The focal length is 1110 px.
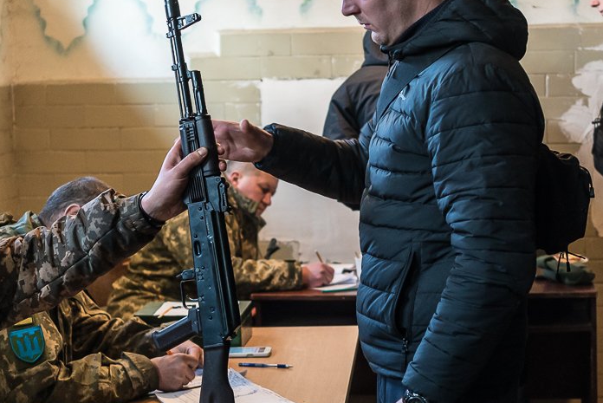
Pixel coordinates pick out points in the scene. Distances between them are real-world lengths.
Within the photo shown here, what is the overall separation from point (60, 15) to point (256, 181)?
1420 millimetres

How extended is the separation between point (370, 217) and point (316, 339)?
0.99 m

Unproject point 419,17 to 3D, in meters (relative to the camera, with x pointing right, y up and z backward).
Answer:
(0.24, 0.38, -2.26)

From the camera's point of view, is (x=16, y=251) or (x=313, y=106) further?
(x=313, y=106)

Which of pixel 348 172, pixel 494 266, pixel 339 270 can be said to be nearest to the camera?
pixel 494 266

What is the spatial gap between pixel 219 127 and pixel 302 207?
249 cm

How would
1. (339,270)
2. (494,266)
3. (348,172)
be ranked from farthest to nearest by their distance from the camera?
(339,270)
(348,172)
(494,266)

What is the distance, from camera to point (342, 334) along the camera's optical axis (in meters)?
3.26

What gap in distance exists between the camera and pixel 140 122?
496 centimetres

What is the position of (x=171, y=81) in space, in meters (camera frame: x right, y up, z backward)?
(-0.57, 0.53, -4.92)

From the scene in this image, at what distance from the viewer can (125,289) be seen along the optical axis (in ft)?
13.0

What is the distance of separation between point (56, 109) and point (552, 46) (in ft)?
7.18

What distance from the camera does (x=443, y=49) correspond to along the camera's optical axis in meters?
2.19

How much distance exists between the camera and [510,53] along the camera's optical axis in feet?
7.30

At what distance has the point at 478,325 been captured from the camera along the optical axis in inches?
81.3

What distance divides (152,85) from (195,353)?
2293 mm

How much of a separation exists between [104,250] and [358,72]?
209cm

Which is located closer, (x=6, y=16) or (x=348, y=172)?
(x=348, y=172)

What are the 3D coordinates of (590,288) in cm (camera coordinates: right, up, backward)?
(102, -31, -387)

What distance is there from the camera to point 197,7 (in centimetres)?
486

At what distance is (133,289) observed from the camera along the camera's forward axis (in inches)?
156

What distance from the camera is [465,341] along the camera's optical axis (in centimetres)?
207
